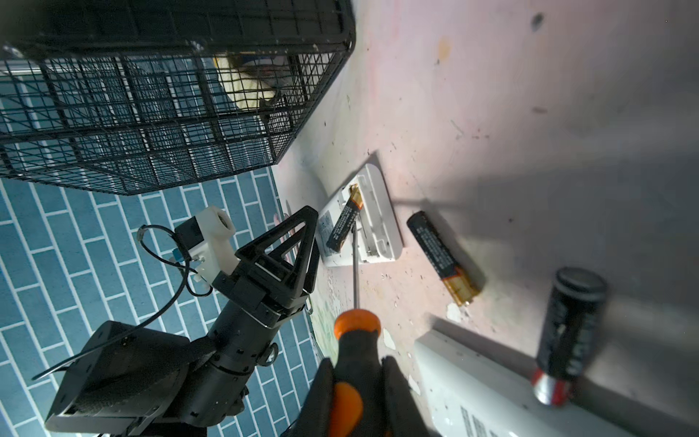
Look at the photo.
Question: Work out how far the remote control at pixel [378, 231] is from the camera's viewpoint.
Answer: 14.9 cm.

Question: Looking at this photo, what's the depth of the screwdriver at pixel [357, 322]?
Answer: 9.0 cm.

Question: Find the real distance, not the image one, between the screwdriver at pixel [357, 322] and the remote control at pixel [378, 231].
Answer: 6.8 cm.

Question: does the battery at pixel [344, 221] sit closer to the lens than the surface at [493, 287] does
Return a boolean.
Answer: False

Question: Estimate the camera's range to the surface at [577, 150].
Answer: 6.2 cm.

